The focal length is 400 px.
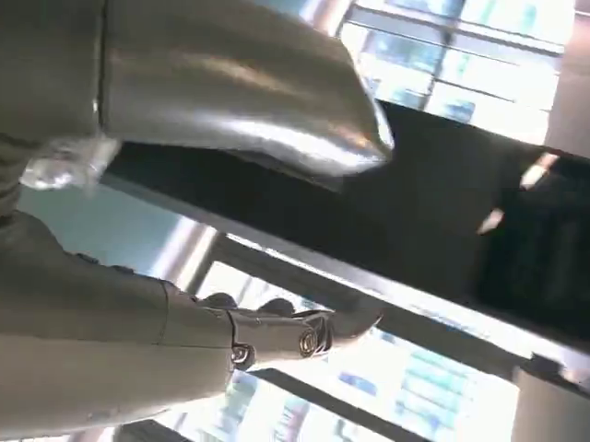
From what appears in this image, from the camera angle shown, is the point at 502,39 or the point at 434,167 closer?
the point at 434,167

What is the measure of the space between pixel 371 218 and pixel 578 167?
16.1 centimetres

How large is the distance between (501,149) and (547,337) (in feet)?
0.464

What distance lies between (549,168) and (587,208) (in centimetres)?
3.8

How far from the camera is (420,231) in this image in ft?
0.968

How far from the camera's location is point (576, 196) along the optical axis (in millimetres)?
298

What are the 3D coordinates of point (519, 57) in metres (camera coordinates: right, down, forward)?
(1.700, -1.243, 3.086)

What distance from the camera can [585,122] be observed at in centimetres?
268.7

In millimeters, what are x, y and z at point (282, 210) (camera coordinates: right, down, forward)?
(-10, -8, 308)

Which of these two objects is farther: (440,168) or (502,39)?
(502,39)

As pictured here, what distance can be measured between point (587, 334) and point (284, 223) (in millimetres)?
215

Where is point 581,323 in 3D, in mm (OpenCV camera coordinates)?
(187, 67, 266)

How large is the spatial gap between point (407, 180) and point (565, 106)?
121.85 inches

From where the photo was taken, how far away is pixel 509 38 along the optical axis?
314.4 centimetres

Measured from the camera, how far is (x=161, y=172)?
12.97 inches

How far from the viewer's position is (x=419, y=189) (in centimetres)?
30.7

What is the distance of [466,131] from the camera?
0.324 meters

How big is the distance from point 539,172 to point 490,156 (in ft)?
0.120

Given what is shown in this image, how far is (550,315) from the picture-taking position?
0.269m

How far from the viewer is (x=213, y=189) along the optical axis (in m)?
0.319

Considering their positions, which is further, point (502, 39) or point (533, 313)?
point (502, 39)
